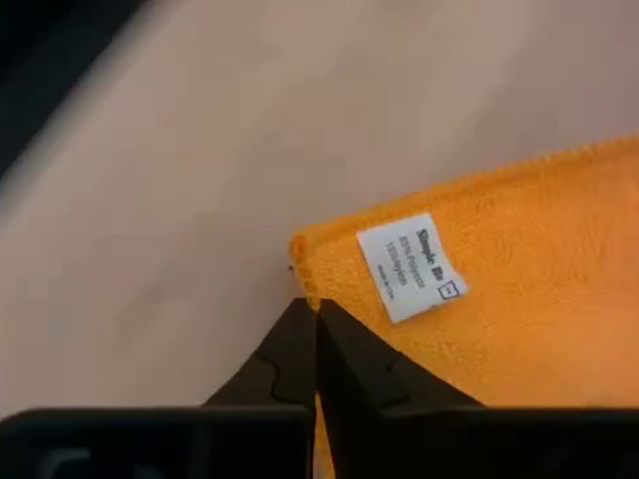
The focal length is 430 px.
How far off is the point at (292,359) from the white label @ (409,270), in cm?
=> My estimate is 5.9 centimetres.
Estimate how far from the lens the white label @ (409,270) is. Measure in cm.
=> 12.2 centimetres or so.
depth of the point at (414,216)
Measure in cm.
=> Roughly 12.6 centimetres from the viewpoint.
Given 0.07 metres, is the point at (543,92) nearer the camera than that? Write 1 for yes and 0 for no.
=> 0
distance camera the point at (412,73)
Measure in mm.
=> That's 137 millimetres.
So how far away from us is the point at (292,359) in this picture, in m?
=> Looks like 0.072 metres.
